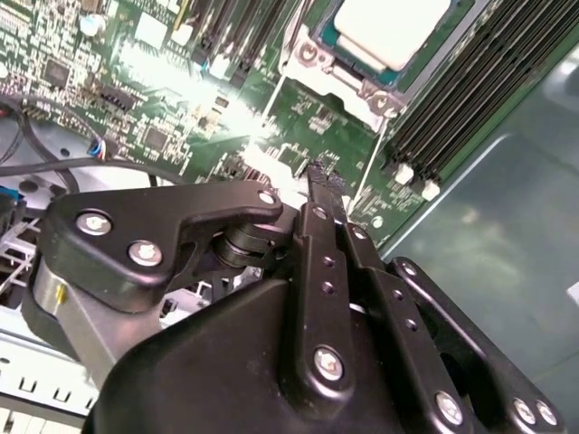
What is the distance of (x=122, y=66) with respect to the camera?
7.35 inches

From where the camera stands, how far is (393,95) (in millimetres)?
190

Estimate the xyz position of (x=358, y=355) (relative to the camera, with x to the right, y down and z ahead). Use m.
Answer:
(0.015, 0.030, 0.077)

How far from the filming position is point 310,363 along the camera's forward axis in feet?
0.198

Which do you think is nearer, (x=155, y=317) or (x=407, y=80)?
(x=155, y=317)

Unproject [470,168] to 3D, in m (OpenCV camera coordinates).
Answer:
(0.108, -0.028, 0.211)

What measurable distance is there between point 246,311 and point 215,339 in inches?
0.44

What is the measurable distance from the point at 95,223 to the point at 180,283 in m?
0.033

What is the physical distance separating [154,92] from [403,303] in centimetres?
17.0

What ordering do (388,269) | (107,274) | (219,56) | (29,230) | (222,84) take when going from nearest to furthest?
(107,274)
(388,269)
(219,56)
(222,84)
(29,230)

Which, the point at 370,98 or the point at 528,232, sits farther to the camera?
the point at 370,98

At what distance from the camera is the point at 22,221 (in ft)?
0.714

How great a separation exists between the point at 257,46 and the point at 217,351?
158 millimetres

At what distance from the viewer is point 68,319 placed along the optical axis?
70 millimetres

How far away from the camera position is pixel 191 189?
0.099 m

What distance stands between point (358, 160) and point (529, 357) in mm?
129

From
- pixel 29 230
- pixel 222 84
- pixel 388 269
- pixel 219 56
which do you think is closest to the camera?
pixel 388 269

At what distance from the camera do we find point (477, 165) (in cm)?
20.7

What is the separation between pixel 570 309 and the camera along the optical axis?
0.428ft

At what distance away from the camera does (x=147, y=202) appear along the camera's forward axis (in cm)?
8.4

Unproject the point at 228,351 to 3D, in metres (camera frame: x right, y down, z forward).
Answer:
(-0.011, 0.024, 0.064)

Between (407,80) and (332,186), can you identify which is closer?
(332,186)

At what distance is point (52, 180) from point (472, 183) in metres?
0.267
